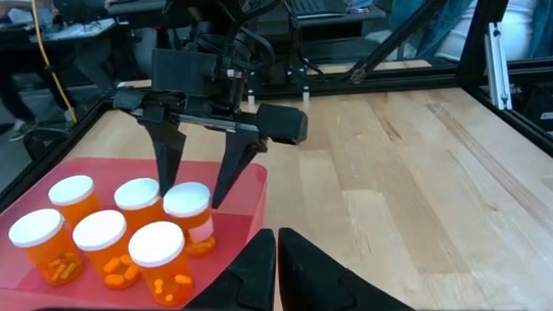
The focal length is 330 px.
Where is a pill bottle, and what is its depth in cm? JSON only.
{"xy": [38, 234], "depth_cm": 30.0}
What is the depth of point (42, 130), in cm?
56.0
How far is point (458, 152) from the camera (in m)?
0.459
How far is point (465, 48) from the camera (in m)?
0.585
